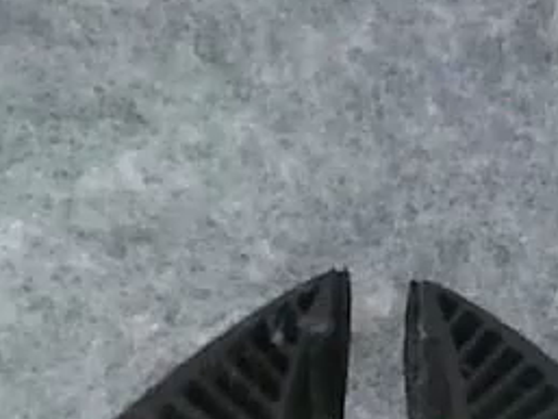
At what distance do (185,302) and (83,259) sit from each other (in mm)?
16

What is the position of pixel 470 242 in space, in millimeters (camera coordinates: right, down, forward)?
(28, 5, 145)

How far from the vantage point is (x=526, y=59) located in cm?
14.5

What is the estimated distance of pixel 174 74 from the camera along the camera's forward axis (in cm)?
14.8

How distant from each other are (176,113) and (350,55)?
0.088 feet

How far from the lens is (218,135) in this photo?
0.147 meters

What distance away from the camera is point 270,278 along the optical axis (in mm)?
146

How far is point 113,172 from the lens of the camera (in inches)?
5.83

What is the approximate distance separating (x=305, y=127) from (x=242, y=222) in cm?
1.7

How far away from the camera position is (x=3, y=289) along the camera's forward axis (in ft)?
0.488

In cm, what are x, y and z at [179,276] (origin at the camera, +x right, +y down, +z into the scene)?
(-1.4, 1.0, 14.7)

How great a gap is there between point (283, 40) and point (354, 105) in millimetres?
14

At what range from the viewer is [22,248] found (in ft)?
0.488

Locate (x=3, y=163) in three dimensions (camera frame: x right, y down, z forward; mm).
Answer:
(-39, -7, 149)

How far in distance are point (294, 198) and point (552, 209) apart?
0.039m

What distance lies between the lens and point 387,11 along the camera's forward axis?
0.146 m

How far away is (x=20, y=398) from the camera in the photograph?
0.487 feet

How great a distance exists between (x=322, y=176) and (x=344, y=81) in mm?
15
